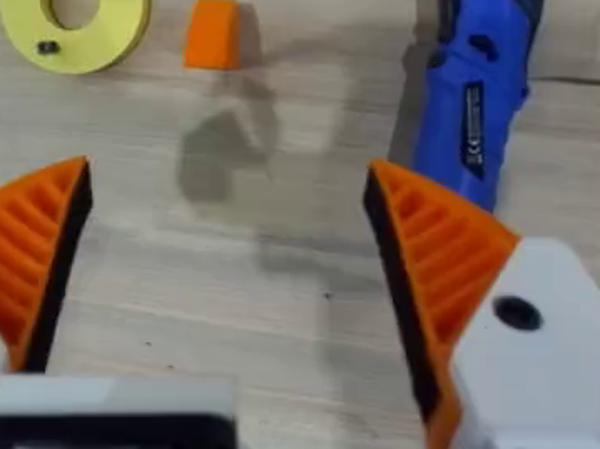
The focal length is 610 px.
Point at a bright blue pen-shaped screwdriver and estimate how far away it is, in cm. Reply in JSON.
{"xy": [487, 32], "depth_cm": 32.1}
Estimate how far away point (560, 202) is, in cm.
36.5
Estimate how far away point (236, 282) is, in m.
0.39
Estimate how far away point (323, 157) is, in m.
0.38
